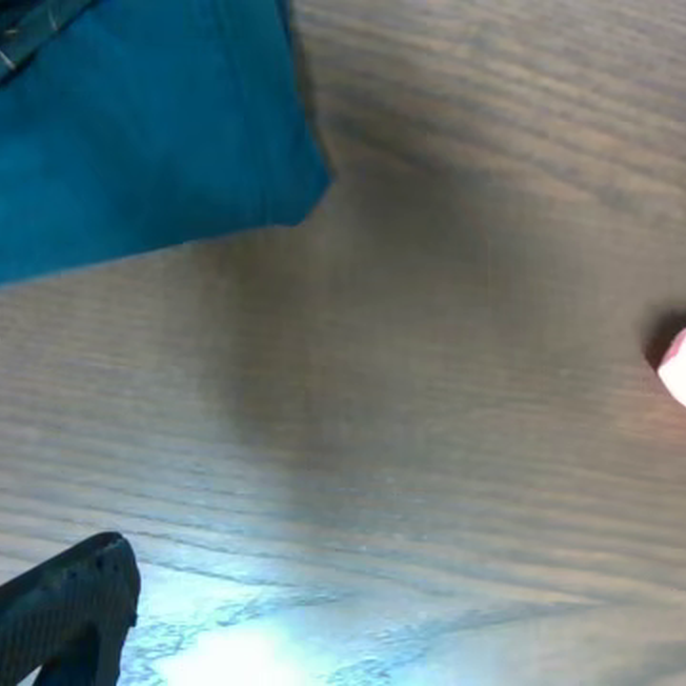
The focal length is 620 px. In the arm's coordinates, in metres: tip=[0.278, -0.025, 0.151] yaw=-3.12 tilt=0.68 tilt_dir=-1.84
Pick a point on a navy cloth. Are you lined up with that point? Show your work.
Navy cloth: pixel (136, 151)
Where the gripper would land if lowered vertically: (338, 498)
Gap right in the image ≈ -0.075 m
Gap up in the image ≈ 0.113 m
Image right, in the arm's axes = (cos(yaw), sin(yaw)) = (cos(-3.12), sin(-3.12)) = (-1.000, -0.022)
Image up, in the arm's axes = (-sin(yaw), cos(yaw)) = (0.022, -1.000)
Move = gap right × image right + gap up × image up = -0.075 × (-1.000, -0.022) + 0.113 × (0.022, -1.000) = (0.077, -0.111) m
New position = tip + move = (0.278, -0.025) + (0.077, -0.111) = (0.355, -0.136) m
Length of the move = √(0.077² + (-0.111)²) = 0.135 m
Lined up (within 0.02 m)? 0.135 ≥ 0.02, so no
